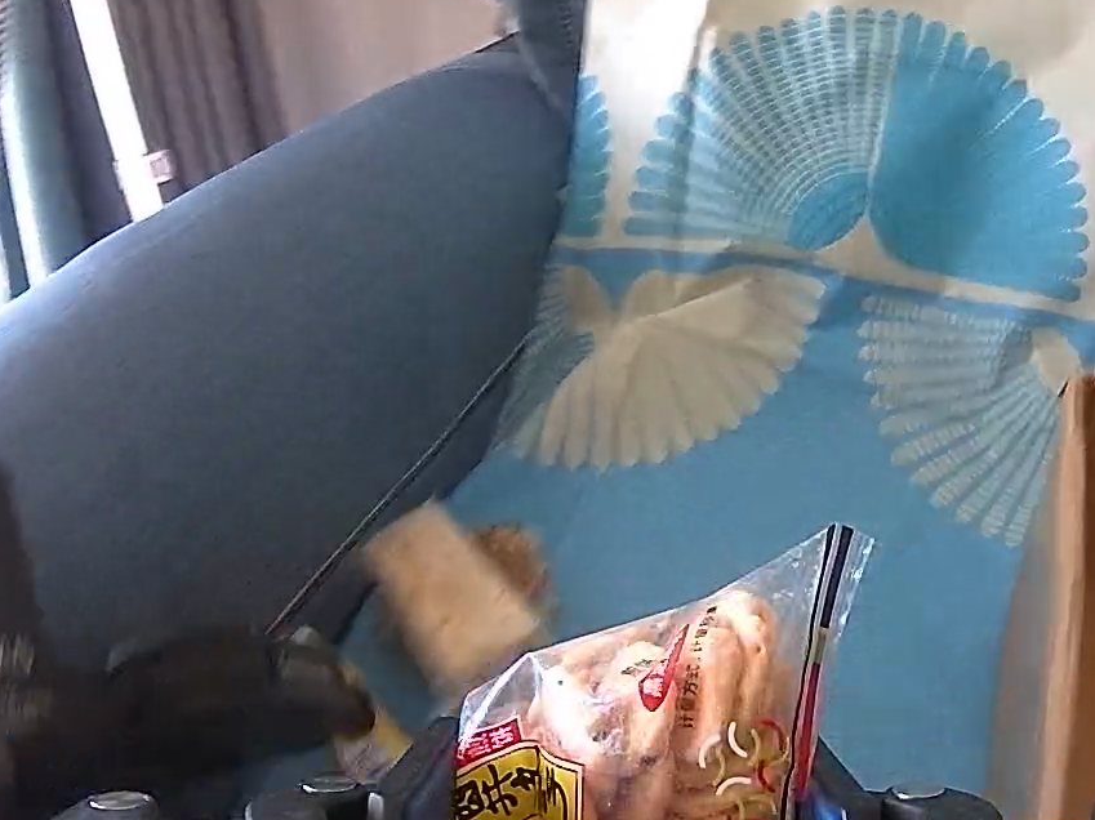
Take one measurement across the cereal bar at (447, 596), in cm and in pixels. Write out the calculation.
Real size ~ 4.7 cm
Opposite edges: (400, 630), (495, 562)
Size in the image = sqrt((495 - 400)**2 + (630 - 562)**2) = 117 px
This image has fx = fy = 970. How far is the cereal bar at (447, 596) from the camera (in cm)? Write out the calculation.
Distance from the camera = focal length * real size / size in the image = 970 * 4.7 / 117 = 39.0 cm
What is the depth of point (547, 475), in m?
0.503
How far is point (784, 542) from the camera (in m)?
0.462
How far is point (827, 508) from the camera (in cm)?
47.7
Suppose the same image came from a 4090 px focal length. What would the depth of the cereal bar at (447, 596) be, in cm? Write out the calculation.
Distance from the camera = focal length * real size / size in the image = 4090 * 4.7 / 117 = 164.3 cm
